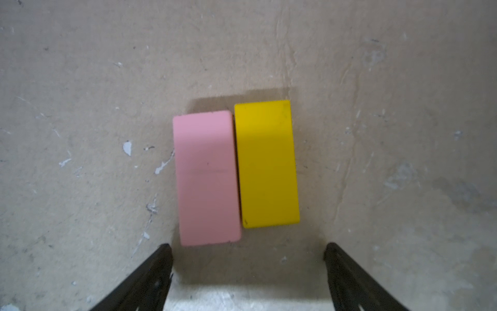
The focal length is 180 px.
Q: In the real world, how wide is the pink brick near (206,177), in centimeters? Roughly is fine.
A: The pink brick near (206,177): about 3 cm.
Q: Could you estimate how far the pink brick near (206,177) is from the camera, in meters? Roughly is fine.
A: I'd say 0.09 m.
